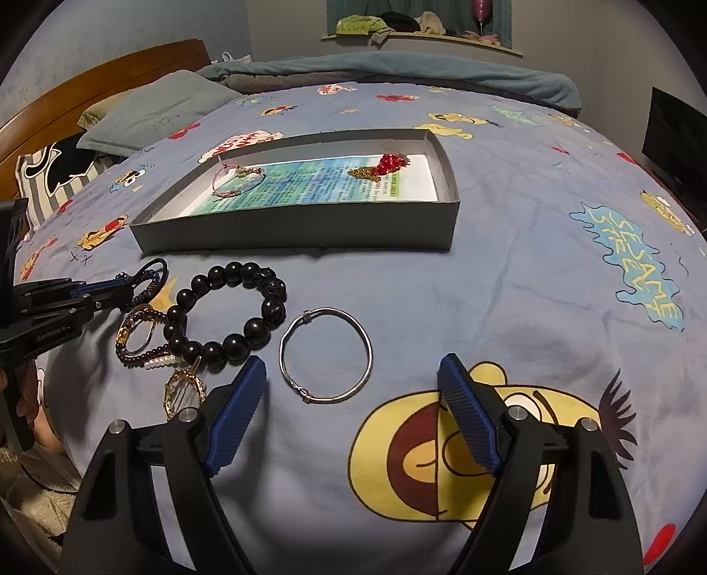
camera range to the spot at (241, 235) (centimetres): 18.7
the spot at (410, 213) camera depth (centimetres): 15.5
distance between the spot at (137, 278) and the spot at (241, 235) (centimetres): 12.0
